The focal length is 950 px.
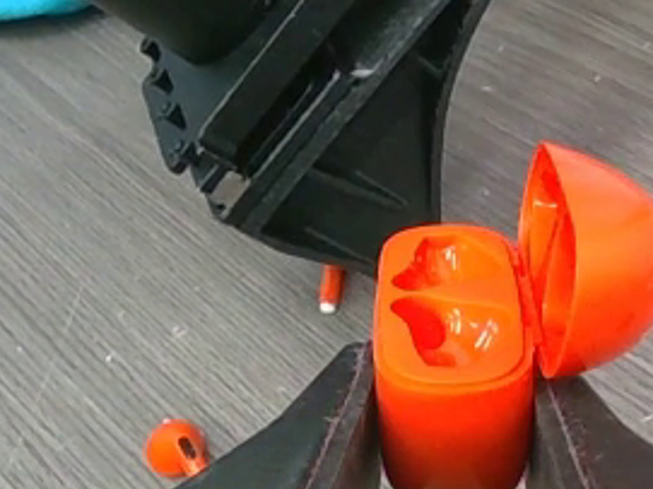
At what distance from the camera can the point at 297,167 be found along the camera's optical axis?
0.235 meters

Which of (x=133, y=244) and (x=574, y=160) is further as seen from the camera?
(x=133, y=244)

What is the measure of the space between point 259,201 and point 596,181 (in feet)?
0.427

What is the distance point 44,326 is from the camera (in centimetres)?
33.3

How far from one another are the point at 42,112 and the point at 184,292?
4.95 inches

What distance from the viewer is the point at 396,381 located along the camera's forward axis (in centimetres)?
11.5

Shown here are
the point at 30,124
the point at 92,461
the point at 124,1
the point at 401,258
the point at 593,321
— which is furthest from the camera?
the point at 30,124

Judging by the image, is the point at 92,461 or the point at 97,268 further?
the point at 97,268

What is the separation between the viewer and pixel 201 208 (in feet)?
1.160

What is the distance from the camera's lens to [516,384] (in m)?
0.112

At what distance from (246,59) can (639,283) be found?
0.442 ft

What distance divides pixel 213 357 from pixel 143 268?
4.9cm

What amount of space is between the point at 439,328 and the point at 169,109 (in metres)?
0.147

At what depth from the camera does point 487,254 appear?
5.33 inches

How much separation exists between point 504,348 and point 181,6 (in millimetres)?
135

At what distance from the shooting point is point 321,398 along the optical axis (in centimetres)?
12.0

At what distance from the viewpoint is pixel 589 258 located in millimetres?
108

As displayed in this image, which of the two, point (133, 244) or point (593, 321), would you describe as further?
point (133, 244)

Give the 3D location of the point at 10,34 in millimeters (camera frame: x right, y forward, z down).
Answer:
(-139, 448, -94)

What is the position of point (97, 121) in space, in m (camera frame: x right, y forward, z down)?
(-0.090, 0.396, -0.049)

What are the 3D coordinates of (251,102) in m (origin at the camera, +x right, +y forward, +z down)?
(-0.017, 0.225, -0.033)

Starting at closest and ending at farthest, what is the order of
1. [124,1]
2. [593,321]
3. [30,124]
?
[593,321] < [124,1] < [30,124]

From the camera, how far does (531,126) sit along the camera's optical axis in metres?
0.344
